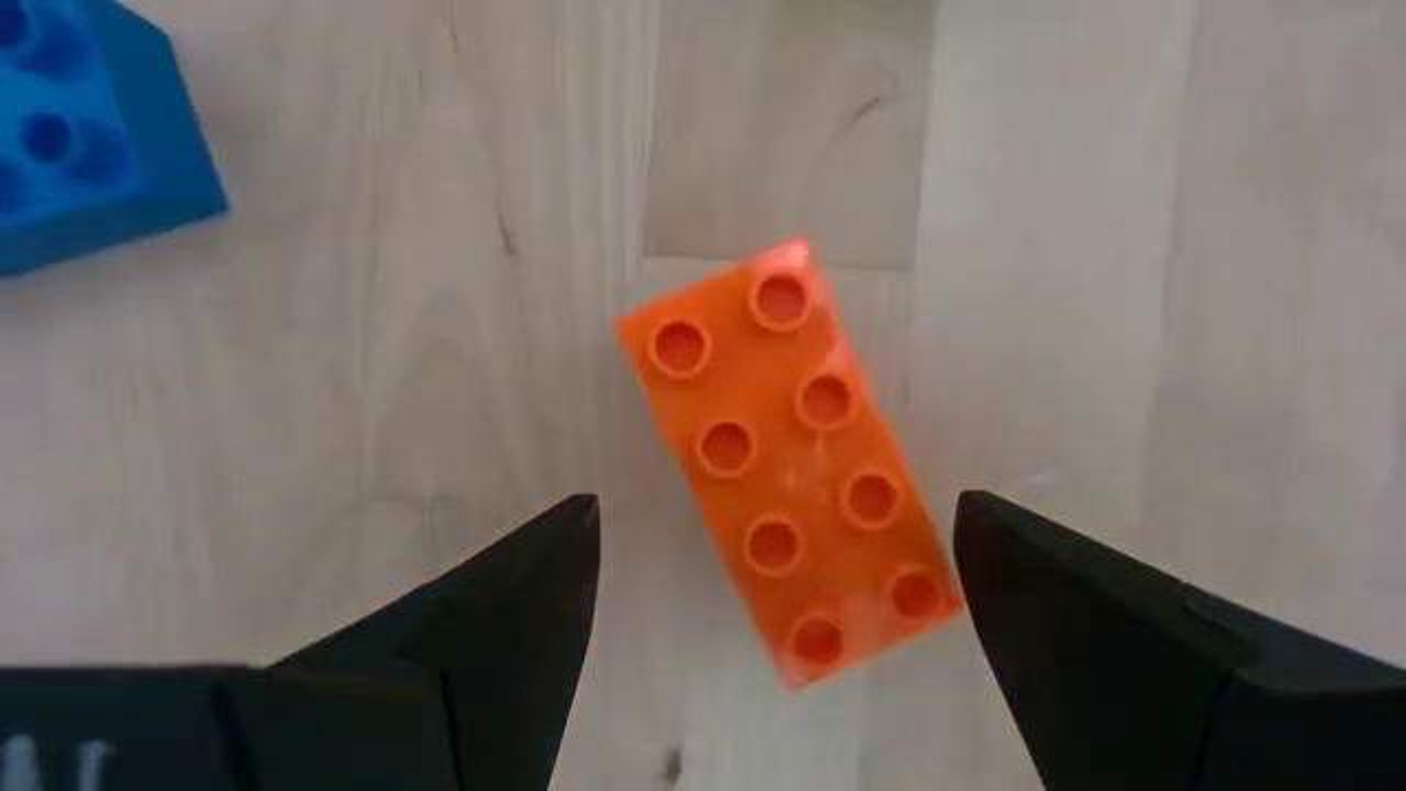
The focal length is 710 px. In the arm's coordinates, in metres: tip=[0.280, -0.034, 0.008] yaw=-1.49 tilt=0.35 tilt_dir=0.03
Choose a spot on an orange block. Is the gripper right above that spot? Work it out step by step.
Orange block: at (789, 462)
Where the gripper would land: (775, 521)
Gap right in the image ≈ 0.003 m
Gap up in the image ≈ 0.009 m
Image right, in the arm's axes = (cos(yaw), sin(yaw)) = (cos(-1.49), sin(-1.49)) = (0.081, -0.997)
Image up, in the arm's axes = (-sin(yaw), cos(yaw)) = (0.997, 0.081)
Move = gap right × image right + gap up × image up = 0.003 × (0.081, -0.997) + 0.009 × (0.997, 0.081) = (0.009, -0.002) m
New position = tip + move = (0.280, -0.034) + (0.009, -0.002) = (0.289, -0.036) m
Distance to move = √(0.009² + (-0.002)²) = 0.009 m
Lined up (within 0.02 m)? 0.009 < 0.02, so yes
